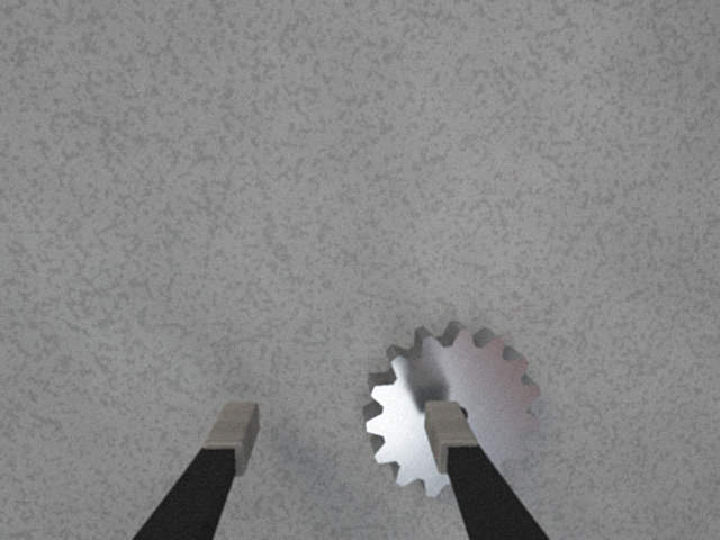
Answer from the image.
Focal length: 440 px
* **camera-to-point x=465, y=402 distance:** 13 centimeters.
* **depth at the gear at x=449, y=379:** 13 centimeters.
* **point x=707, y=477 distance to camera:** 16 centimeters.
* **distance from camera to point x=660, y=285:** 14 centimeters.
* **camera range to point x=564, y=257:** 14 centimeters.
* **viewer distance to point x=273, y=407:** 13 centimeters.
* **point x=244, y=90 distance to camera:** 12 centimeters.
* **camera range to point x=360, y=186:** 13 centimeters.
